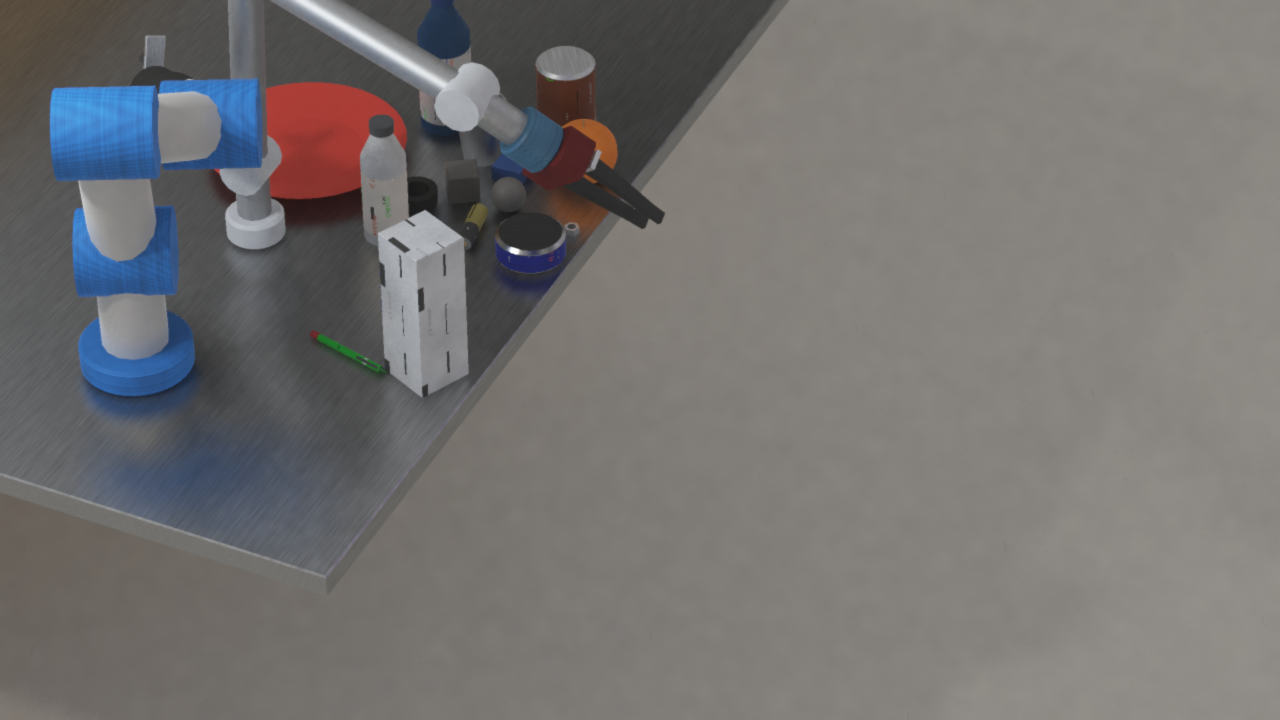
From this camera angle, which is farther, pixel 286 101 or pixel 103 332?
pixel 286 101

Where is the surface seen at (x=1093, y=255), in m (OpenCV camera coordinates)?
(0.708, -0.163, 5.710)

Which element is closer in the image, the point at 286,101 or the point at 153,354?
the point at 153,354

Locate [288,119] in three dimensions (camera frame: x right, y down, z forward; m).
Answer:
(-0.443, -0.303, 4.615)

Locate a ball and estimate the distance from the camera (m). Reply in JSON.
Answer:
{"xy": [508, 194], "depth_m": 4.440}

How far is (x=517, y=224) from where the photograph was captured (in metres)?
4.391

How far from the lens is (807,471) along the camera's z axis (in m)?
5.303

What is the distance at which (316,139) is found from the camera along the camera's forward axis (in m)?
4.582

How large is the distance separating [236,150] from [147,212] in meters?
0.126

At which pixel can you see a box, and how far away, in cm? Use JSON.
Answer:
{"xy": [423, 303], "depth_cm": 410.8}

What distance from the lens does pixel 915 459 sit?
5324mm

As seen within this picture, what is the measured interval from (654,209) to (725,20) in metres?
0.705

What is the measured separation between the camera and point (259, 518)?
13.204 ft

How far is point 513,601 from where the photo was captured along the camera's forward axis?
508.3cm

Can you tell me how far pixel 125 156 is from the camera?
392.3 cm

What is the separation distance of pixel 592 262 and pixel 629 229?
0.340 ft

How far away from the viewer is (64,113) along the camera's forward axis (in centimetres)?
391.6

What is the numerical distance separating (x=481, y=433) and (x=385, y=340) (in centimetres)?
117.8

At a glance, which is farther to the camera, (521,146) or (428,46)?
(428,46)
